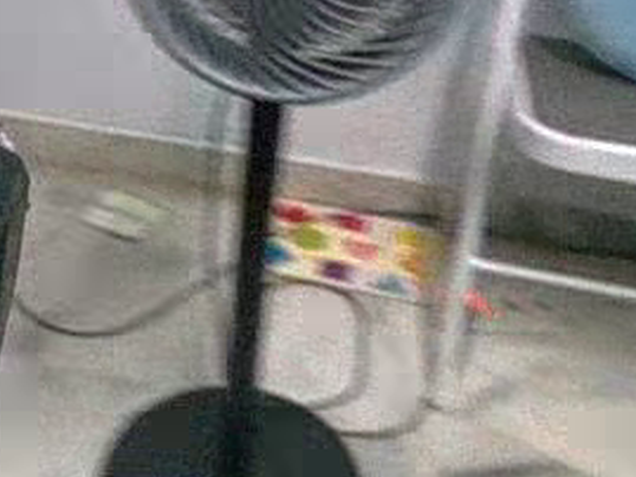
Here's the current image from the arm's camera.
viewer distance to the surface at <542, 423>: 1.20 m.
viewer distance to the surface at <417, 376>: 1.28 m.
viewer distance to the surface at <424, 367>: 1.30 m.
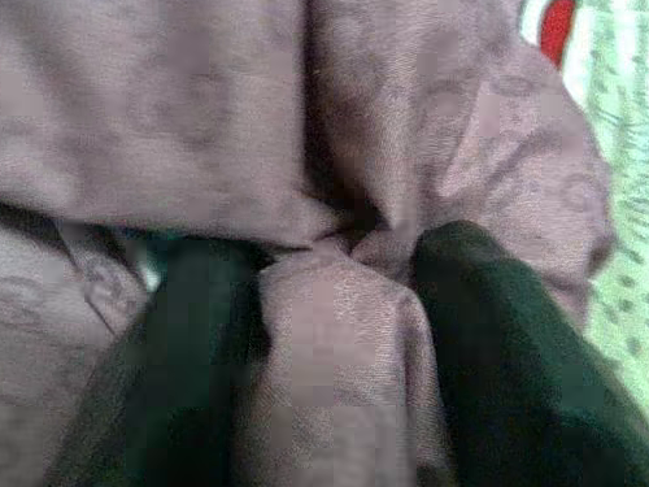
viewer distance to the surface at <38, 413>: 0.07 m.
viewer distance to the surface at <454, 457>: 0.07 m.
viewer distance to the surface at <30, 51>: 0.06 m.
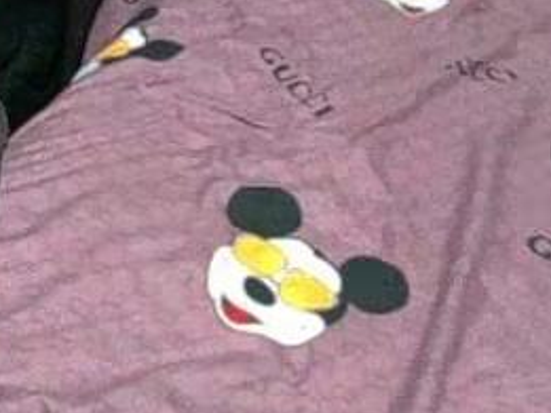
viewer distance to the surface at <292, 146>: 0.71 m.
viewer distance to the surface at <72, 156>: 0.66 m.
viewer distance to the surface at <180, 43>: 0.80 m.
